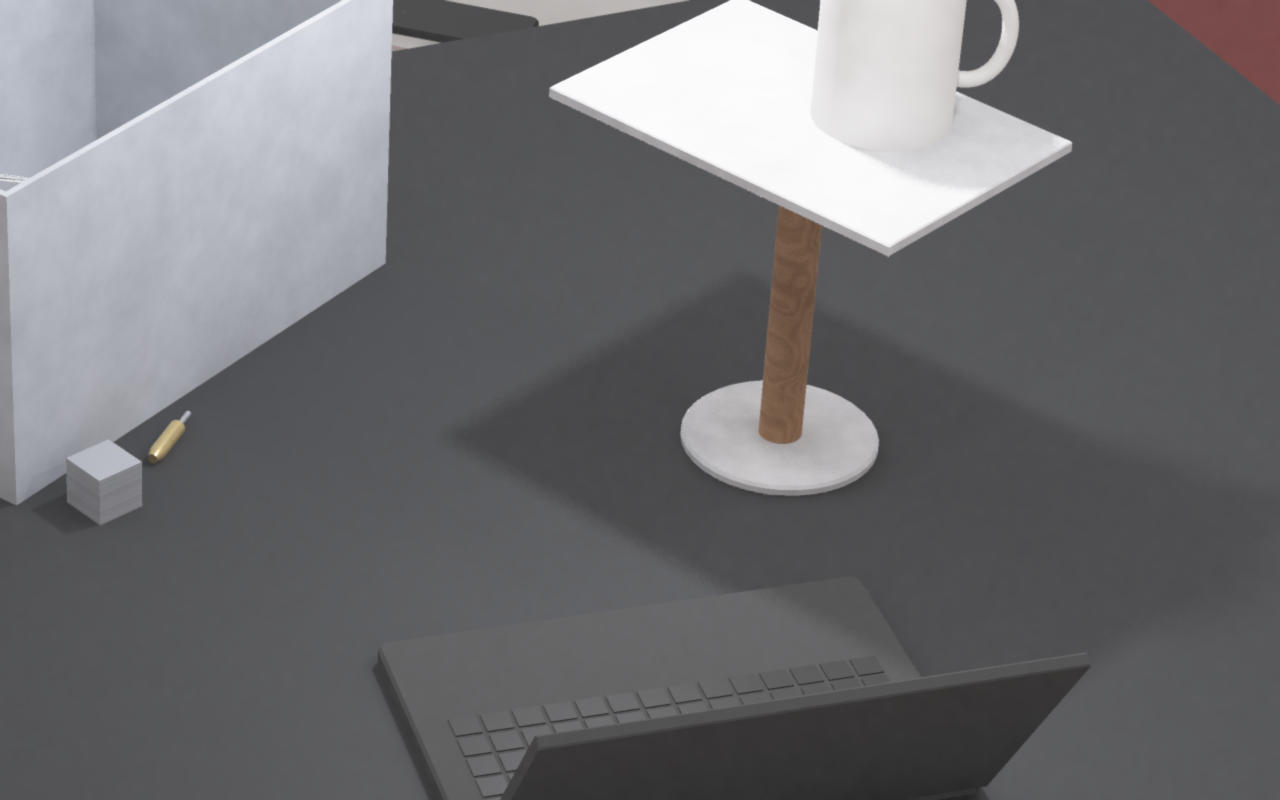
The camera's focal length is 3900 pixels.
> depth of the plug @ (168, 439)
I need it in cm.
247
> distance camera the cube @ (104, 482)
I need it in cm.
239
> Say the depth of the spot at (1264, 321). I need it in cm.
269
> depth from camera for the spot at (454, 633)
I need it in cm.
231
